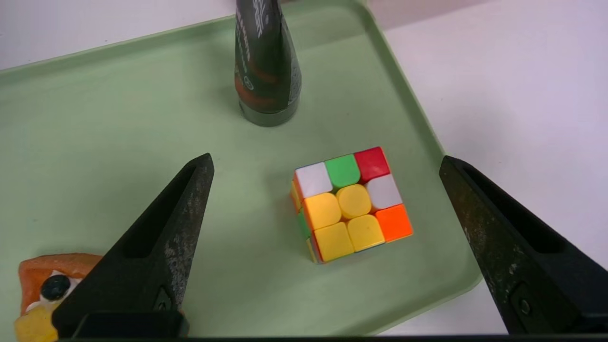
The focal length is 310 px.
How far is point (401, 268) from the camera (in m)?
0.22
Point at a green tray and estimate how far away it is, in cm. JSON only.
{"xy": [95, 118], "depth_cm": 23.5}
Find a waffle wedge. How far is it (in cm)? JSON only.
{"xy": [35, 284], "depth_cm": 16.8}
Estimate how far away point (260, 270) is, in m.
0.21
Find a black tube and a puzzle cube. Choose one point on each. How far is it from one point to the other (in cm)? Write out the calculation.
Black tube: at (266, 71), depth ~ 16.1 cm
Puzzle cube: at (351, 204), depth ~ 17.6 cm
Offset across the image ~ 8.5 cm
Depth offset = 17.6 - 16.1 = 1.5 cm
Total distance = sqrt(offset across the image**2 + depth offset**2) = sqrt(8.5**2 + 1.5**2) = 8.6 cm
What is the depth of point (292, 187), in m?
0.21
